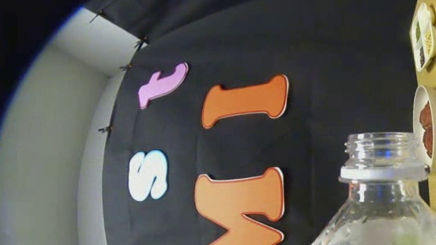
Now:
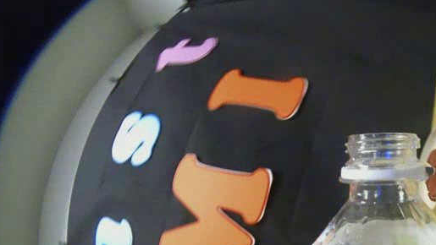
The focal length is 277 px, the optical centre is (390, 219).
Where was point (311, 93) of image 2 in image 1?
[294, 86]
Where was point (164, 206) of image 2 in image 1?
[195, 227]
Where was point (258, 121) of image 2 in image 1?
[253, 126]
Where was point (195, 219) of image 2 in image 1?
[225, 230]
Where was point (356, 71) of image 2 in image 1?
[328, 55]
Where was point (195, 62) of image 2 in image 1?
[175, 90]
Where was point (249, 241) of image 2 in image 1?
[278, 236]
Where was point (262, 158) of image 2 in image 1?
[268, 158]
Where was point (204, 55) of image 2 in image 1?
[180, 81]
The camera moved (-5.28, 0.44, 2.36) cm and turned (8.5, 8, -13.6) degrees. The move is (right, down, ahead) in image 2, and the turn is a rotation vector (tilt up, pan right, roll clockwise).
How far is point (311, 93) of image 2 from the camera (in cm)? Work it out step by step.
Match in image 1: (294, 86)
Lens distortion: too large to triangulate
Estimated depth ≈ 60.6 cm
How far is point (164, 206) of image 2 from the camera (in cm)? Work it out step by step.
Match in image 1: (195, 227)
Lens distortion: too large to triangulate
Estimated depth ≈ 51.6 cm
